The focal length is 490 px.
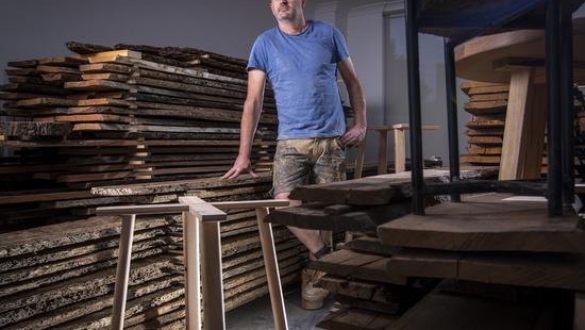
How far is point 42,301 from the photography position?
250 centimetres

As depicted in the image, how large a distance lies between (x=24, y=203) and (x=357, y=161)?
127 inches

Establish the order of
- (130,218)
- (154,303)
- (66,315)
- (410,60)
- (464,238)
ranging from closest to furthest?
1. (464,238)
2. (410,60)
3. (130,218)
4. (66,315)
5. (154,303)

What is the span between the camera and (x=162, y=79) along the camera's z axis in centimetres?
388

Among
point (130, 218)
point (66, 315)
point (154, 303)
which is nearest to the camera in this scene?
point (130, 218)

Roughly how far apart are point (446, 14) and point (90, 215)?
9.51 feet

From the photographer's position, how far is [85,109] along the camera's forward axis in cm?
347

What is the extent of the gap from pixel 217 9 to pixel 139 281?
13.1 ft

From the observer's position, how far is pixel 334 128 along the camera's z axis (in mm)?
3531

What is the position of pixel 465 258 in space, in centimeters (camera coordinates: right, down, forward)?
(35, 19, 99)

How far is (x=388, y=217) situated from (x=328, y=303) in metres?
2.69

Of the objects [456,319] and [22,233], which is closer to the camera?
[456,319]

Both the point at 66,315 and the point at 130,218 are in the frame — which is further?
the point at 66,315

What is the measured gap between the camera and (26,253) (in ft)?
8.19

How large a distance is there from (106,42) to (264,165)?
1.91 m

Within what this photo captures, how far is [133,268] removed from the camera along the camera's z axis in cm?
298

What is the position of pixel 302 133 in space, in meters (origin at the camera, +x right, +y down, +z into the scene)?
(0.07, -0.22, 3.50)

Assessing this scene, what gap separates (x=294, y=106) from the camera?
3522 millimetres

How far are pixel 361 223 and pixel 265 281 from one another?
276 cm

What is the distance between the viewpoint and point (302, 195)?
155 cm

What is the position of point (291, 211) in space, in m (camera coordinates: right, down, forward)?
(0.00, 0.14, 1.48)

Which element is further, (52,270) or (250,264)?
(250,264)

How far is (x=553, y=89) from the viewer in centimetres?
110
